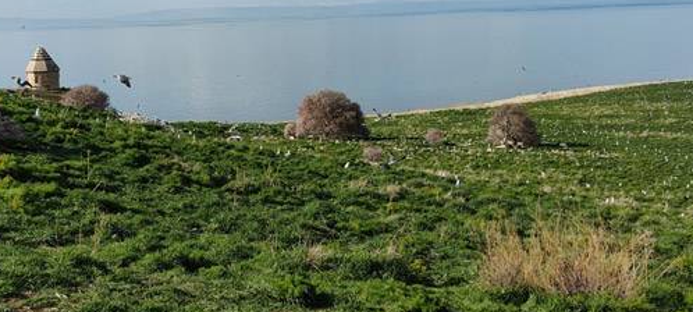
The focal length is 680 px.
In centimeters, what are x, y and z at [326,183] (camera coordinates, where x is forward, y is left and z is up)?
(1833, 58, -72)

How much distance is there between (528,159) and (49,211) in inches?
791

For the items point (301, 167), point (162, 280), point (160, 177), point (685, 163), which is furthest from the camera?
point (685, 163)

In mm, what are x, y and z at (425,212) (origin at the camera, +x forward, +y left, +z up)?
(15759, -1726, -1263)

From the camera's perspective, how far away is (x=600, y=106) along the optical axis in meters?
52.8

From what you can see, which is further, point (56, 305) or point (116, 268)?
point (116, 268)

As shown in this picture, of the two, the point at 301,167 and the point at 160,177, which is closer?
the point at 160,177

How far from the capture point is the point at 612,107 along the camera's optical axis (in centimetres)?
5158

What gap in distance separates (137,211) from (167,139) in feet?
29.2

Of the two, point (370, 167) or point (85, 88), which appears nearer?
point (370, 167)

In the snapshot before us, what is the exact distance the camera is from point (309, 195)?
16.2 metres

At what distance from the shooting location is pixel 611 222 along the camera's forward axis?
16.3 meters

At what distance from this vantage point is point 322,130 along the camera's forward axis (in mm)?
33065

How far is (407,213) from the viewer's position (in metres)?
15.4

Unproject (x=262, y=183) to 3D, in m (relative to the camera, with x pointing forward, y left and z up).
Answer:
(16.54, 2.08, -0.66)

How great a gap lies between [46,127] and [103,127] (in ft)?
8.11

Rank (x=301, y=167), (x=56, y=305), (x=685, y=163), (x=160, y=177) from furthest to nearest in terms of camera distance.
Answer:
(x=685, y=163) > (x=301, y=167) > (x=160, y=177) > (x=56, y=305)

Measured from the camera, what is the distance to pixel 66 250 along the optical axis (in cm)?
963

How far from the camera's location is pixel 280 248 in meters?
11.5

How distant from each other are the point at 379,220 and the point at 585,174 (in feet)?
41.6

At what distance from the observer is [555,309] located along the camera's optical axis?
9006 millimetres

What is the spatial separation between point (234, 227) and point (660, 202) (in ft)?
43.4

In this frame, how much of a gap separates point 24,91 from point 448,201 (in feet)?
83.3
